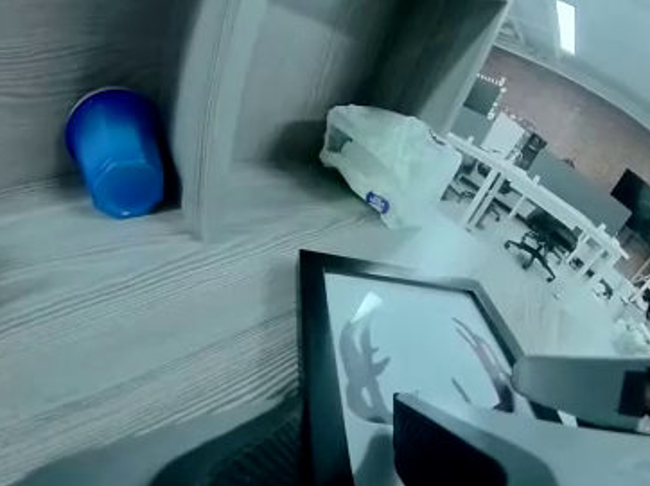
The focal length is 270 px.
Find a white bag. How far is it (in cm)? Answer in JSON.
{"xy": [394, 162], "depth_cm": 24.3}
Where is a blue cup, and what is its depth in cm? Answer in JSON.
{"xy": [110, 130], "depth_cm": 12.7}
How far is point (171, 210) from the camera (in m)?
0.174
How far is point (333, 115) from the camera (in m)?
0.270
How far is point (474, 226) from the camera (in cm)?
277.3
